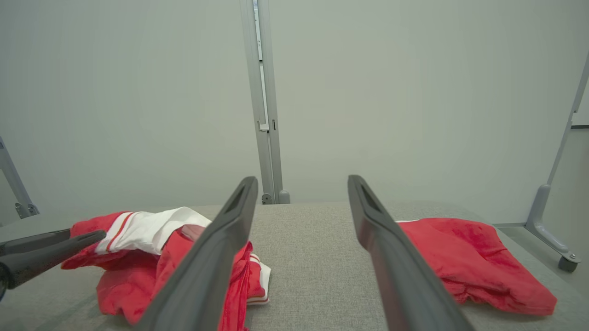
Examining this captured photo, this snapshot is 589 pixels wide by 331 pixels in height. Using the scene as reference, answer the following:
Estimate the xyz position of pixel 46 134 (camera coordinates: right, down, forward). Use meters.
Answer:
(-0.815, -0.101, 0.712)

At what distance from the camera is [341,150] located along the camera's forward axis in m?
0.715

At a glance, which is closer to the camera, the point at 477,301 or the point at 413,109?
the point at 477,301

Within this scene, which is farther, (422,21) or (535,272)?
(422,21)

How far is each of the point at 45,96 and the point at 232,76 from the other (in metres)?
0.607

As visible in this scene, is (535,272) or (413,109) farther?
(413,109)

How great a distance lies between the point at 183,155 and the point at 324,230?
1.820 feet

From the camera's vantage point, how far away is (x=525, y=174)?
70.7 centimetres

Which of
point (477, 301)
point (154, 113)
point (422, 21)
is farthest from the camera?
point (154, 113)

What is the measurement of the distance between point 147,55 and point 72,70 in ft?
0.821

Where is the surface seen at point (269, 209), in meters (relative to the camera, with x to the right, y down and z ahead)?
(-0.046, 0.090, 0.451)

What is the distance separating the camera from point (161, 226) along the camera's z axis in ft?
0.834

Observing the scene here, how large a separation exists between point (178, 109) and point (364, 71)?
568 mm

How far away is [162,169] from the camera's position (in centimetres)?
74.4

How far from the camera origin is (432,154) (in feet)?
2.315

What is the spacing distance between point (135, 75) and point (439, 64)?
2.914ft

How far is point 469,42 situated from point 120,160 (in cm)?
111.6

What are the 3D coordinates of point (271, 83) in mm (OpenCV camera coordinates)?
(-65, -242, 674)

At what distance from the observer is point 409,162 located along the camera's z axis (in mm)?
717

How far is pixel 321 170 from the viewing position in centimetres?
73.4

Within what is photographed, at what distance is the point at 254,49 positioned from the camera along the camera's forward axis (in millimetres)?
650

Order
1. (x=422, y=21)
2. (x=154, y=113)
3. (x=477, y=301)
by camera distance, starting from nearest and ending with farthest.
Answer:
(x=477, y=301), (x=422, y=21), (x=154, y=113)

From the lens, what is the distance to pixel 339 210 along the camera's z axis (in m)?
0.438
